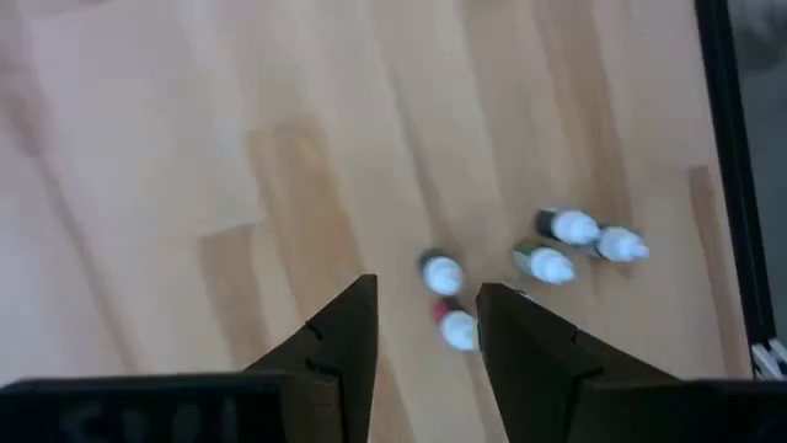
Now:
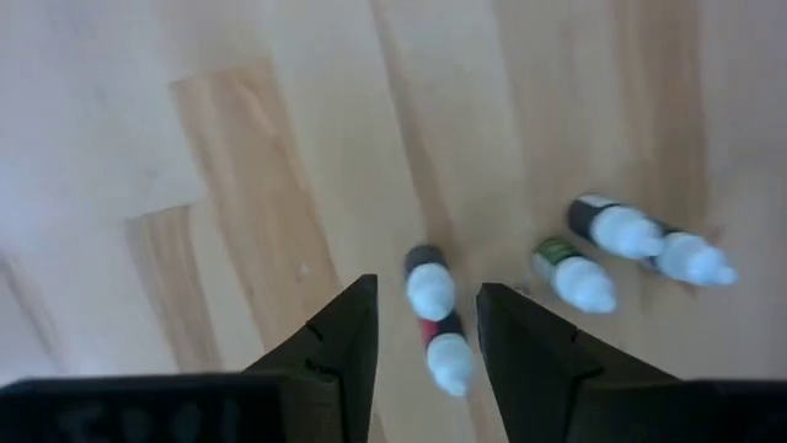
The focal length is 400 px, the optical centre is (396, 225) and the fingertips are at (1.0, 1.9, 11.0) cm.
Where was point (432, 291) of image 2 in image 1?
[444, 273]
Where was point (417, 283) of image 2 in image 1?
[431, 270]
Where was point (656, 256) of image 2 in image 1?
[596, 242]
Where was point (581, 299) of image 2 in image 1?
[548, 274]
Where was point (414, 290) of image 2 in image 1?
[429, 275]
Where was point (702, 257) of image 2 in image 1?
[625, 238]
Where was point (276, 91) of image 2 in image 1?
[324, 139]
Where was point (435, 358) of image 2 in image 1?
[448, 326]
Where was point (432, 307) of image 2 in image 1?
[445, 283]
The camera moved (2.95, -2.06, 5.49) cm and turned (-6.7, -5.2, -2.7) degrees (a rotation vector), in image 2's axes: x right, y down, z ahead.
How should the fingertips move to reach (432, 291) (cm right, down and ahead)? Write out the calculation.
In image 1: (444, 273)
Lens distortion: small
Corrected for the turn = (444, 273) rotated by (6.7, 5.2, 2.7) degrees = (480, 229)
Disparity in y = 229 - 291 = -62 px
Pixels from centre = 229 - 225 = 4 px
Depth = (focal length * move down - pixels from centre * move ahead) / disparity = (400 * (-2.06) - 4 * 5.49) / (-62) = (-824 - 21.96) / (-62) = -845.96 / (-62) = 13.6 cm
Right of the camera = (x - centre x) * depth / focal length = (432 - 396) * 13.6 / 400 = 1.2 cm
Down from the camera = (y - centre y) * depth / focal length = (291 - 225) * 13.6 / 400 = 2.2 cm
From the fingertips = (right, down, depth) - fingertips = (1.2, 2.2, 13.6) - (1.0, 1.9, 11.0) = (0.2, 0.3, 2.6) cm
Between the fingers? no
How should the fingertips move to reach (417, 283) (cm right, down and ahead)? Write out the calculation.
In image 1: (431, 270)
Lens distortion: small
Corrected for the turn = (431, 270) rotated by (6.7, 5.2, 2.7) degrees = (467, 226)
Disparity in y = 226 - 283 = -57 px
Pixels from centre = 226 - 225 = 1 px
Depth = (focal length * move down - pixels from centre * move ahead) / disparity = (400 * (-2.06) - 1 * 5.49) / (-57) = (-824 - 5.49) / (-57) = -829.49 / (-57) = 14.6 cm
Right of the camera = (x - centre x) * depth / focal length = (417 - 396) * 14.6 / 400 = 0.8 cm
Down from the camera = (y - centre y) * depth / focal length = (283 - 225) * 14.6 / 400 = 2.1 cm
From the fingertips = (right, down, depth) - fingertips = (0.8, 2.1, 14.6) - (1.0, 1.9, 11.0) = (-0.2, 0.2, 3.6) cm
Between the fingers? no
